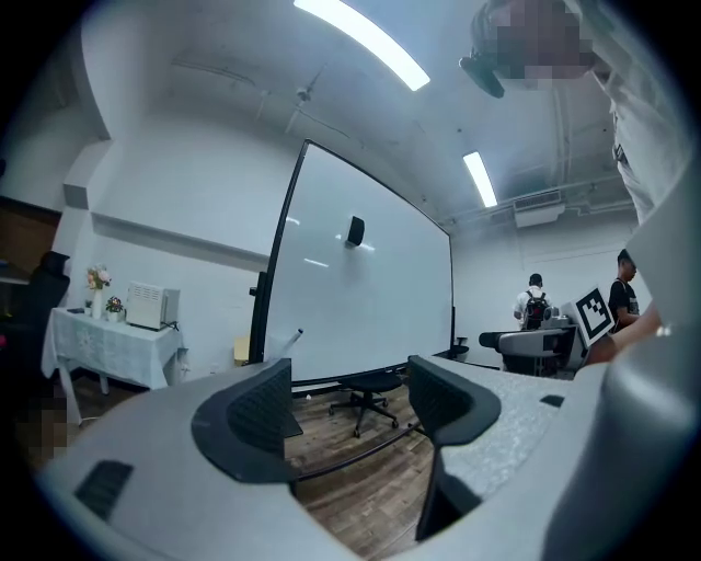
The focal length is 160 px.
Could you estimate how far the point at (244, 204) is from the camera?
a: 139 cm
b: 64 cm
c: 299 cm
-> a
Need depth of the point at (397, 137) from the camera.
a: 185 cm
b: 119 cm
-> a
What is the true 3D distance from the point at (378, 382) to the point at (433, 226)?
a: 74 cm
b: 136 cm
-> b
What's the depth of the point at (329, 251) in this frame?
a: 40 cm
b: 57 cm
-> b
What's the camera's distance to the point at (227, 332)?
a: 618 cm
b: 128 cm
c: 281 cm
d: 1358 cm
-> b
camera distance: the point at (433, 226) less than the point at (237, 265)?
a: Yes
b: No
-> a
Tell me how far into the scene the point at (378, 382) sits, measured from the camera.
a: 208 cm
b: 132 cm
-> b
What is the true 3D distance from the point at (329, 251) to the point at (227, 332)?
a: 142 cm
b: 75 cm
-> a
